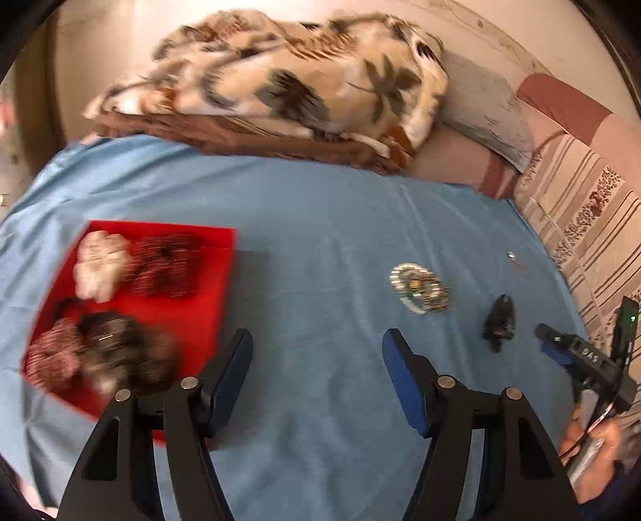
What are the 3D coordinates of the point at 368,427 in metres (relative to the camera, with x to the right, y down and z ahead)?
(0.046, 0.146, 0.189)

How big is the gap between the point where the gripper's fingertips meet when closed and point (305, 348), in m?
0.113

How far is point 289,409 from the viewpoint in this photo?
0.626 feet

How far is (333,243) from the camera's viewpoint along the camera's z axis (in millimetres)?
334

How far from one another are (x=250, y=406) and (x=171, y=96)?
550 mm

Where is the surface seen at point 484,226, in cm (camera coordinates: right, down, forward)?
(37.0, -9.4, 45.3)

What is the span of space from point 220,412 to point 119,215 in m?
0.381

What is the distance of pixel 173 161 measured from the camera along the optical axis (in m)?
0.396

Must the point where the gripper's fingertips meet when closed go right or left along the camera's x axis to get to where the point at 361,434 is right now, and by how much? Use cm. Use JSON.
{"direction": "right", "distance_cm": 4.0}

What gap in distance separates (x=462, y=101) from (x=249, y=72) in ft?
1.517

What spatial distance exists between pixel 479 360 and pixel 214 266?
1.142ft

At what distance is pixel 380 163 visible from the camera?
19.70 inches

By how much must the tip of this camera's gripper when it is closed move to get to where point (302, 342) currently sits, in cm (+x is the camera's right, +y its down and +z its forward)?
(-1.6, 3.9, 10.7)

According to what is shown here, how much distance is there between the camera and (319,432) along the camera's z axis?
181mm

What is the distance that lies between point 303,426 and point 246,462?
0.061m

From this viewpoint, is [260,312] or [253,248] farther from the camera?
[253,248]

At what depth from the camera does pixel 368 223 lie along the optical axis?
14.76 inches

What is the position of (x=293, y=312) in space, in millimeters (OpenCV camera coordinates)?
(-26, 46, 257)

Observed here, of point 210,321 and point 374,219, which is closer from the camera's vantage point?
point 210,321

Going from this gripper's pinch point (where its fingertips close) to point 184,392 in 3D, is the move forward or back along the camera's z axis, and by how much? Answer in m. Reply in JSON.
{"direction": "back", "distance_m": 0.063}

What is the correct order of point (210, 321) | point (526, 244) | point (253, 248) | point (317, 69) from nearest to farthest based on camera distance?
point (210, 321) < point (253, 248) < point (317, 69) < point (526, 244)

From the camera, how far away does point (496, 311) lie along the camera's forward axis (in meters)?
0.276

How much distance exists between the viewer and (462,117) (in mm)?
416

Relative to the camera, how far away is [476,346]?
262mm

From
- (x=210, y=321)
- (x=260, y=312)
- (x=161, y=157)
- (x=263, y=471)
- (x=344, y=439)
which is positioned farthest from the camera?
(x=161, y=157)

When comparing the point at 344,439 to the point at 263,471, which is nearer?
the point at 263,471

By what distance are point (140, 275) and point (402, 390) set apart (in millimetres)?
260
